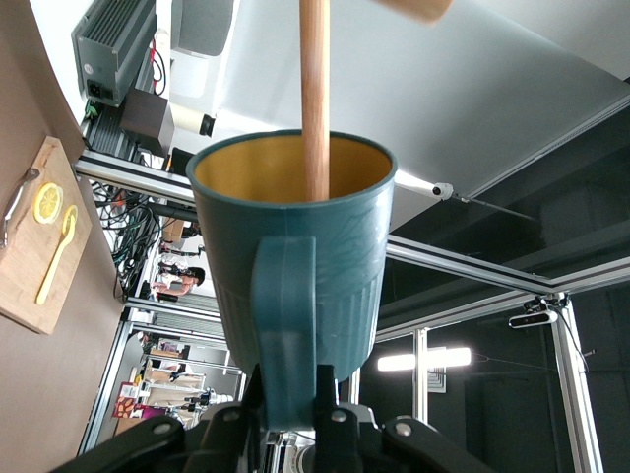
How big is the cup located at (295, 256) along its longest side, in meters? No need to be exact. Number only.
0.11
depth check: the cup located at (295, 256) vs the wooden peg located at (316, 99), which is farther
wooden peg
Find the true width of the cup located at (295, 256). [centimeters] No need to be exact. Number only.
6
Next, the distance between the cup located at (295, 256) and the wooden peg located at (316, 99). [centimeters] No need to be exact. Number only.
6
